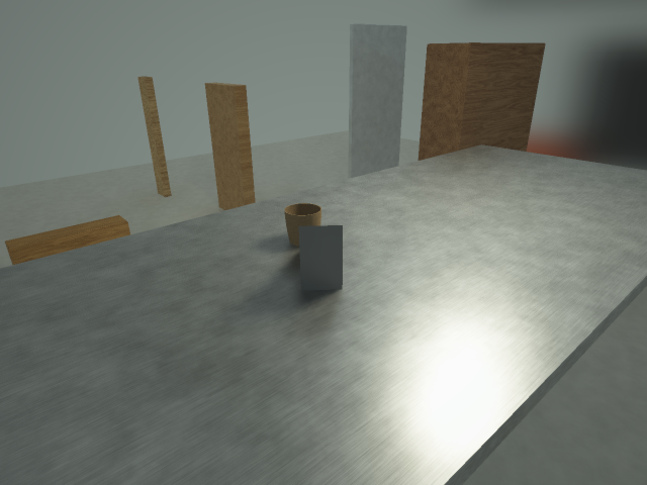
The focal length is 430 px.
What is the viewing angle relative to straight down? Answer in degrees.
66 degrees.

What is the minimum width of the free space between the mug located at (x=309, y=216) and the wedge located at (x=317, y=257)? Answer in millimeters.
12 millimetres.

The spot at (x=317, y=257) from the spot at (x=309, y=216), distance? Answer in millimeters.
179 millimetres.

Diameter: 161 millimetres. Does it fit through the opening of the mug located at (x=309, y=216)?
No.

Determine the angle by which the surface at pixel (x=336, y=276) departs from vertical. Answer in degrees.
0 degrees.

